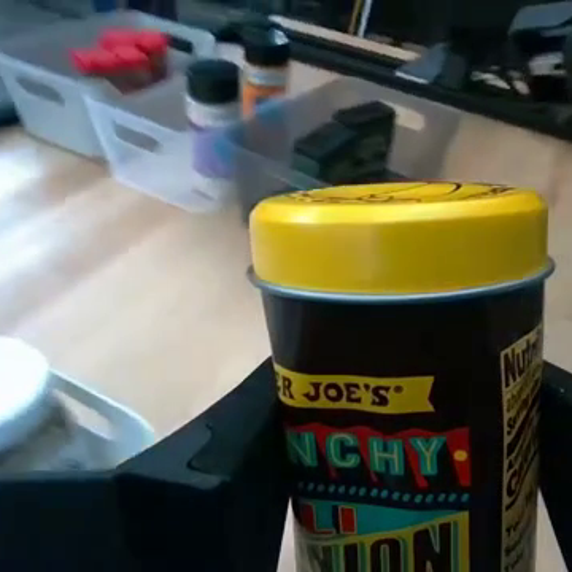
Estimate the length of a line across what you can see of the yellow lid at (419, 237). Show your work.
Actual size ≈ 4.4 cm
Edge pixels: (250, 237), (547, 237)
Apparent size = 547 - 250 = 297 px
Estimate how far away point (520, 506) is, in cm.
8.4
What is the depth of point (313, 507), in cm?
8.2
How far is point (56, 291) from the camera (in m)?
0.37
